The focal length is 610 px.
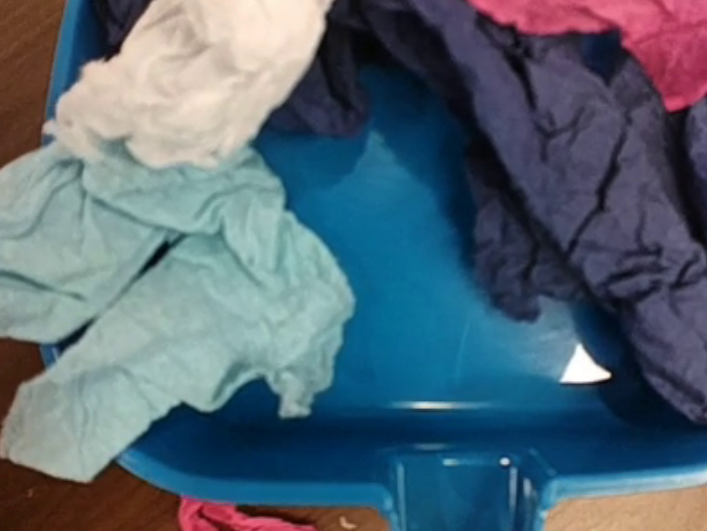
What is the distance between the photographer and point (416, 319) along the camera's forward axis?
0.090 m

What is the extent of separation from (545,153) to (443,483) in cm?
4.4

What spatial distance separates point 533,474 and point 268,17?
0.198ft

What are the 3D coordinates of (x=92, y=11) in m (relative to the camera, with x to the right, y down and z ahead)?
(-0.040, -0.038, 0.081)

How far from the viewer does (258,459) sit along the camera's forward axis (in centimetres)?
7.5

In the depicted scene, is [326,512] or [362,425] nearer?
[362,425]

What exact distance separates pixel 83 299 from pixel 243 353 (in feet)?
0.072

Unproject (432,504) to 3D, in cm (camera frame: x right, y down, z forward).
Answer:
(1.0, 3.1, 7.4)

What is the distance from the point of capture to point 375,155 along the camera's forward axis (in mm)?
91

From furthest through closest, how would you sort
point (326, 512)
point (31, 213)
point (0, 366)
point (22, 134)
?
point (22, 134)
point (0, 366)
point (326, 512)
point (31, 213)

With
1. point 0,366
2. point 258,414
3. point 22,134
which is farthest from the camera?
point 22,134

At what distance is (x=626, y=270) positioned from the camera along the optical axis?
73mm

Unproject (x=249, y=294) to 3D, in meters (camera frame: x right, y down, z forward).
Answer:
(-0.014, 0.004, 0.078)

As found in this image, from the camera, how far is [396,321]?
91 mm

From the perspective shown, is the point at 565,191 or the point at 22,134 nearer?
the point at 565,191

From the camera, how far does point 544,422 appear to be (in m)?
0.087

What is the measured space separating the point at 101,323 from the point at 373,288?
40 millimetres

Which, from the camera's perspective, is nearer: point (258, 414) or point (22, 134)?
point (258, 414)

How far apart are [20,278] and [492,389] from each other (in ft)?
0.225

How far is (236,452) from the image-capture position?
0.253 feet

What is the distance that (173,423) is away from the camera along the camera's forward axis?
81 mm

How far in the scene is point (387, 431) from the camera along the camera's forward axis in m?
0.086

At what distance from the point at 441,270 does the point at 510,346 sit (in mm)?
16
